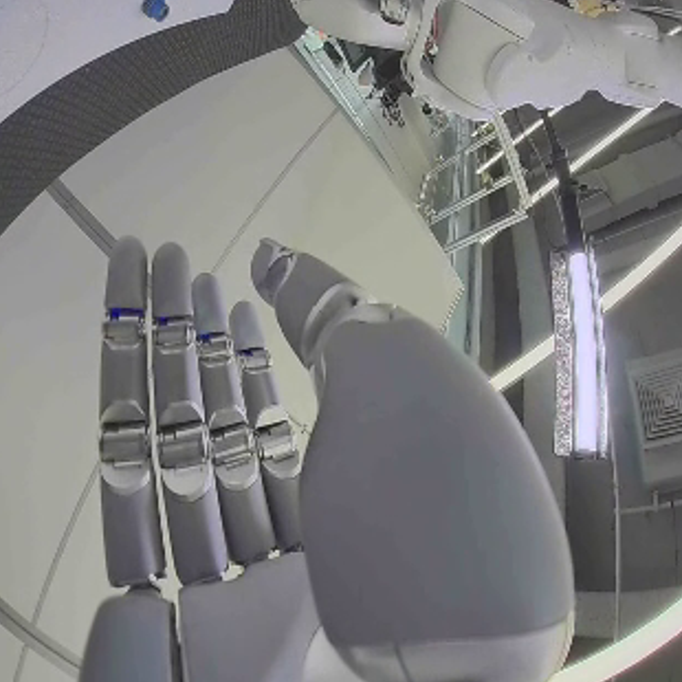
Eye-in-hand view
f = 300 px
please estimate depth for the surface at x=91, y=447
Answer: 0.755 metres
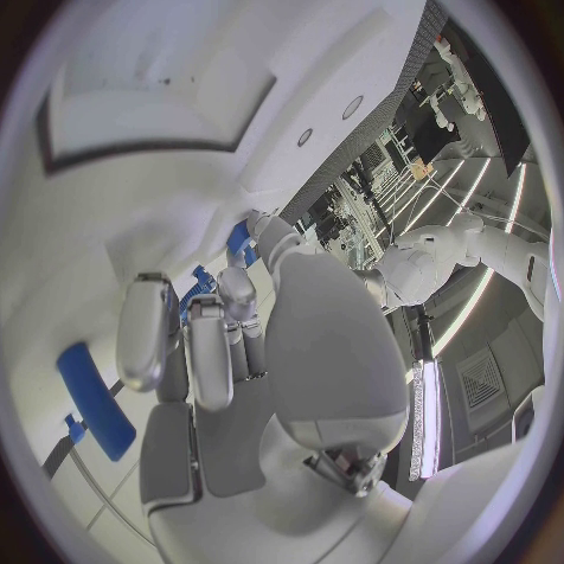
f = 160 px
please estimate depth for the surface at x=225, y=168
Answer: 0.066 metres
